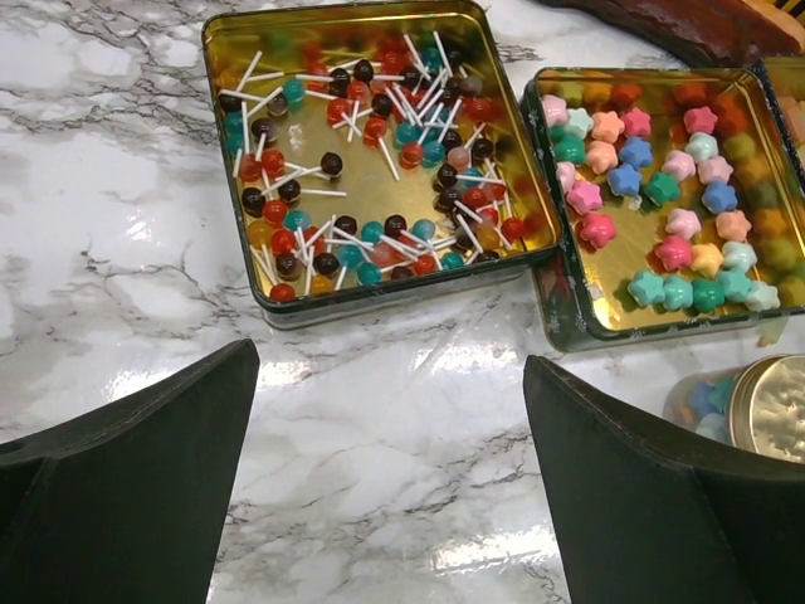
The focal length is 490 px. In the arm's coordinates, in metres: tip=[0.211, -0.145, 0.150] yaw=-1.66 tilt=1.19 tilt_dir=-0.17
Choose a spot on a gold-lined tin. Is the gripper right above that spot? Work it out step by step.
Gold-lined tin: pixel (345, 32)
Spot straight below the gripper: (346, 413)
Offset right in the image ≈ -0.013 m
Offset up in the image ≈ 0.235 m
Image right, in the arm's axes = (cos(yaw), sin(yaw)) = (cos(-1.66), sin(-1.66)) = (-0.089, -0.996)
Image up, in the arm's axes = (-sin(yaw), cos(yaw)) = (0.996, -0.089)
Move = offset right × image right + offset up × image up = -0.013 × (-0.089, -0.996) + 0.235 × (0.996, -0.089) = (0.235, -0.008) m
Goal = tip + move = (0.211, -0.145) + (0.235, -0.008) = (0.446, -0.153) m
Length of the move = √(0.235² + (-0.008)²) = 0.235 m
Lined up (within 0.02 m)? 0.235 ≥ 0.02, so no
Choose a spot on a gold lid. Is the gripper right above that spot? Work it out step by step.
Gold lid: pixel (767, 405)
Spot straight below the gripper: (346, 413)
Offset right in the image ≈ 0.211 m
Offset up in the image ≈ 0.000 m
Image right, in the arm's axes = (cos(yaw), sin(yaw)) = (cos(-1.66), sin(-1.66)) = (-0.089, -0.996)
Image up, in the arm's axes = (-sin(yaw), cos(yaw)) = (0.996, -0.089)
Move = offset right × image right + offset up × image up = 0.211 × (-0.089, -0.996) + 0.000 × (0.996, -0.089) = (-0.019, -0.210) m
Goal = tip + move = (0.211, -0.145) + (-0.019, -0.210) = (0.192, -0.355) m
Length of the move = √((-0.019)² + (-0.210)²) = 0.211 m
Lined up (within 0.02 m)? 0.211 ≥ 0.02, so no
